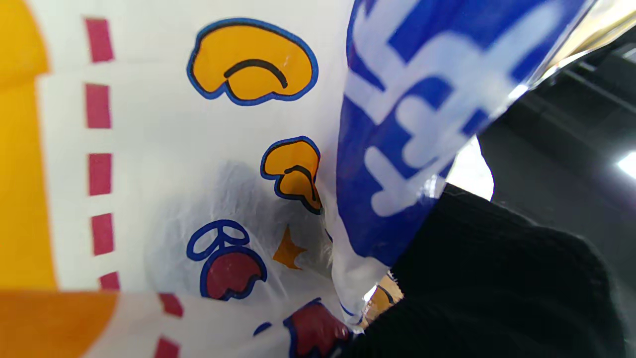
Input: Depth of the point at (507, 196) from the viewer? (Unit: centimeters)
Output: 225.7 centimeters
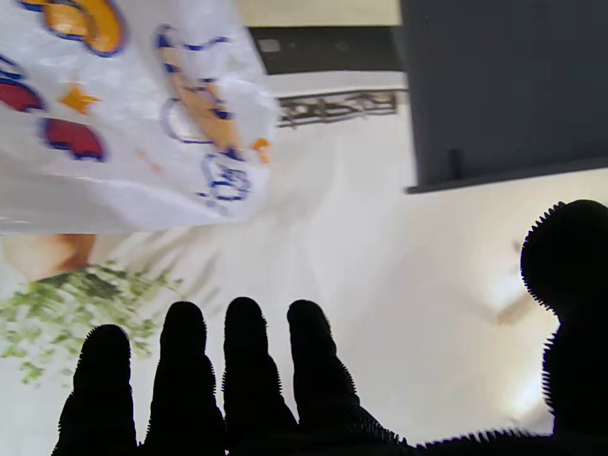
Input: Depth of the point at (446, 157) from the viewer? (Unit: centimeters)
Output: 22.3 centimeters
